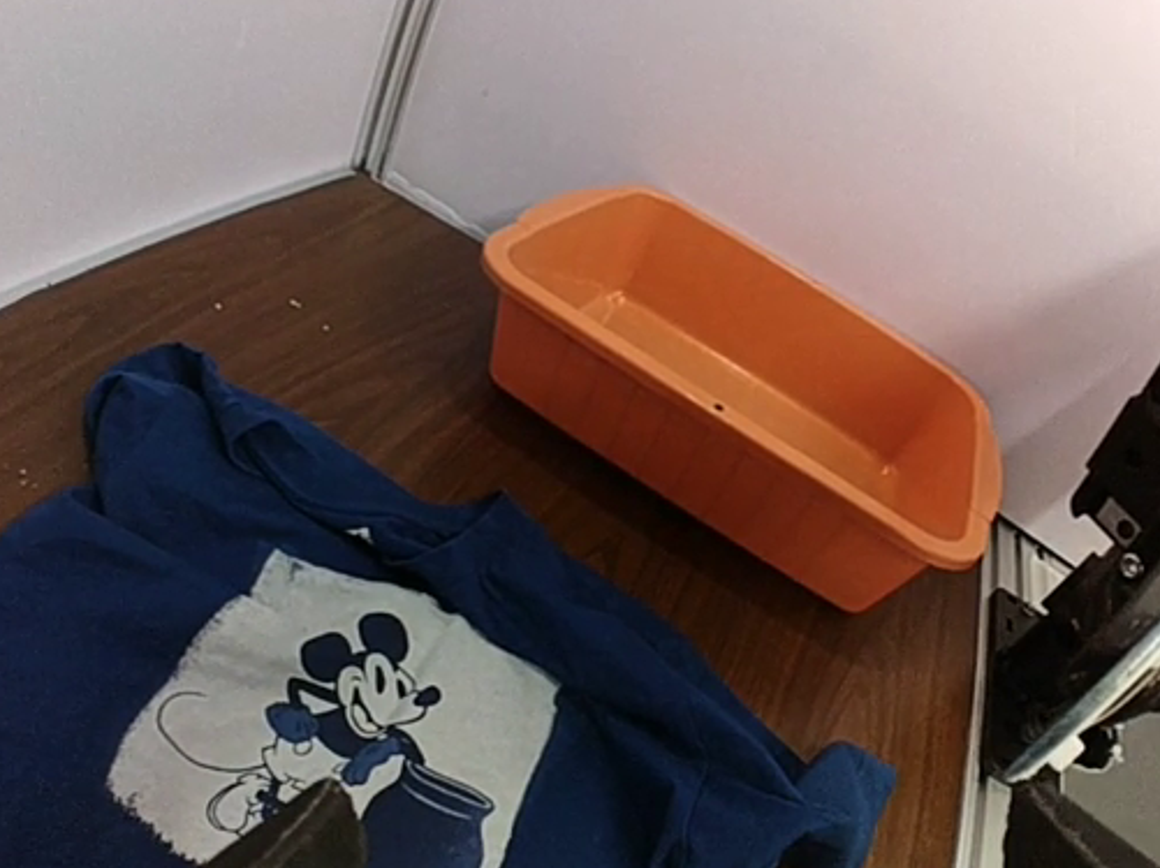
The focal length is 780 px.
Q1. how long the orange tub @ (751, 440) is? [cm] Digits only.
A1. 37

Q2. Give the depth of the T-shirt @ (225, 626) relative to the camera. [cm] Digits only.
A2. 31

